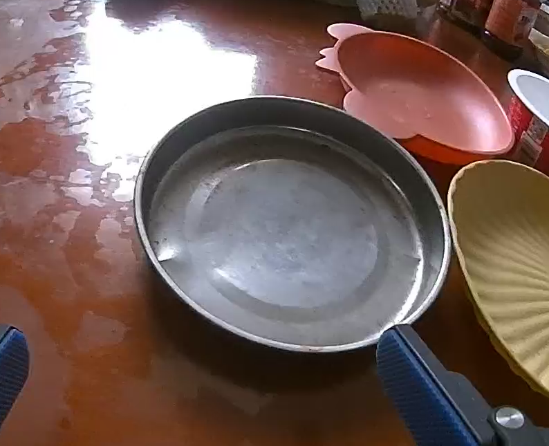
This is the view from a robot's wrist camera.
Point to the cream scallop-shell plate. If it isn't there, say skip.
[536, 276]
At which pixel can you see the shallow round steel pan, and how far away, in inches? If it isn't there, say skip.
[291, 223], 8 inches
How distant is point [466, 402] from point [7, 402] (inches)? Roughly is fine.
I'd say 4 inches.
Find the pink plastic dish. Give the pixel, then the depth in inches. If it isn't there, say skip.
[418, 88], 12 inches
If I drew a straight line from point [34, 41] to point [458, 122], how long would it be (inches)? Roughly is fine.
Approximately 13 inches.
